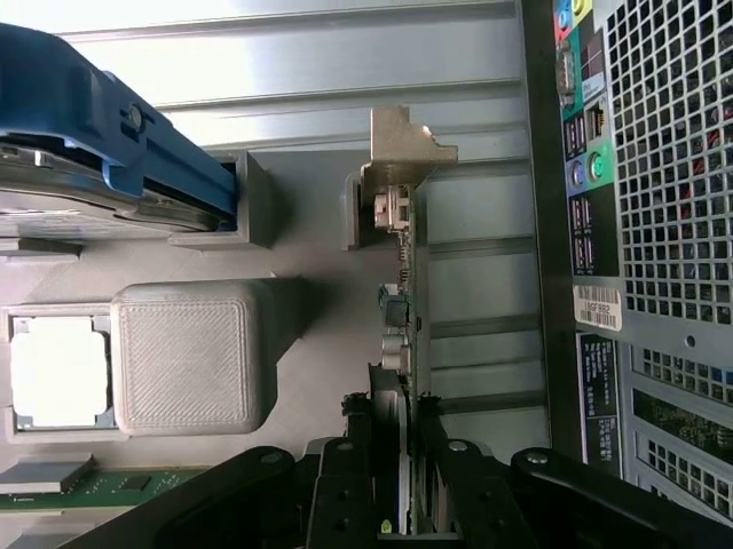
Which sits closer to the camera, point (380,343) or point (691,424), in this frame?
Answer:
point (691,424)
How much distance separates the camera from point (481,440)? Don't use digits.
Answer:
twenty-three centimetres
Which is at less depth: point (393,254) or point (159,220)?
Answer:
point (159,220)
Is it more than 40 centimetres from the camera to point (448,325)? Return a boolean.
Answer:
false
